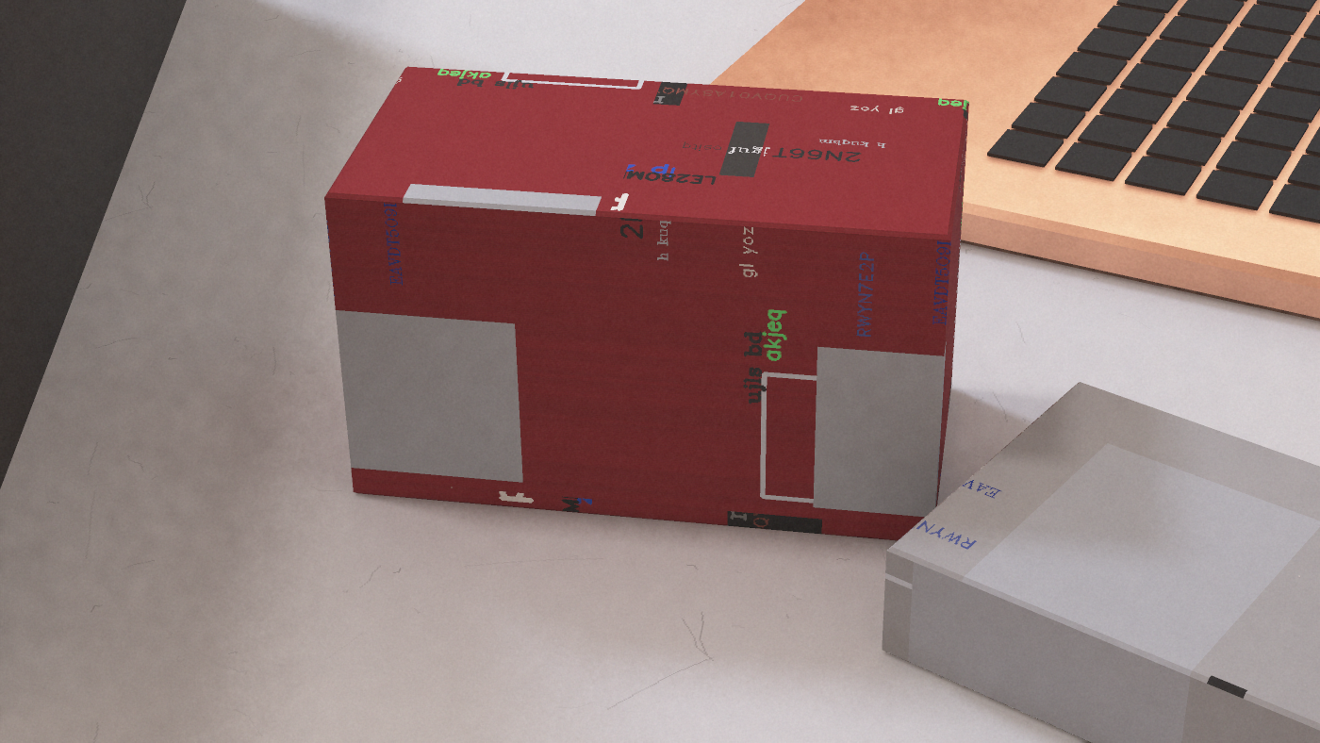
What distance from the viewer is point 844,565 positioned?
1.614 feet

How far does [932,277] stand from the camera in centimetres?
46.4

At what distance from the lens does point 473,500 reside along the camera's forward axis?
511mm

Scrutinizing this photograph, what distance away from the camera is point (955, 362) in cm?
56.1

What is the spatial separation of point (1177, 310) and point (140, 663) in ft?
0.880

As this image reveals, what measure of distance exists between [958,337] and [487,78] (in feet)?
0.438

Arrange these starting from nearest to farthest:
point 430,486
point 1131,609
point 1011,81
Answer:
1. point 1131,609
2. point 430,486
3. point 1011,81

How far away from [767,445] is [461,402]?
0.066m

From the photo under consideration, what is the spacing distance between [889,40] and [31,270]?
269 millimetres

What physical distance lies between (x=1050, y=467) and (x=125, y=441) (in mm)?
210

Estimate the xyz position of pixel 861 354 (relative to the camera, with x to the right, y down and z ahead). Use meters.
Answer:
(0.041, -0.003, 0.476)

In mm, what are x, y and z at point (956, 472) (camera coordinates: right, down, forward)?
(66, 23, 521)

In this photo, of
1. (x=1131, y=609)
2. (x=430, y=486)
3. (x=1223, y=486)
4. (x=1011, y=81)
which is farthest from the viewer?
(x=1011, y=81)

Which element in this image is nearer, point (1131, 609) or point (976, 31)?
point (1131, 609)

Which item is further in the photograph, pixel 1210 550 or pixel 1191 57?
pixel 1191 57

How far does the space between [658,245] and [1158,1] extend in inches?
11.78

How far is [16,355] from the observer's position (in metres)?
0.536

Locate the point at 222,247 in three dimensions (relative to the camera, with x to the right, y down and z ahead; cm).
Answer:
(-11.5, -3.3, 61.4)

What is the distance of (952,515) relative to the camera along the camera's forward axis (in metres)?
0.462

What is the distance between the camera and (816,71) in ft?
2.214

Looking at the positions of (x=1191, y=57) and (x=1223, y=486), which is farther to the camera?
(x=1191, y=57)

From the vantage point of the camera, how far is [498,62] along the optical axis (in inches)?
28.03

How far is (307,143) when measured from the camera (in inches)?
26.22
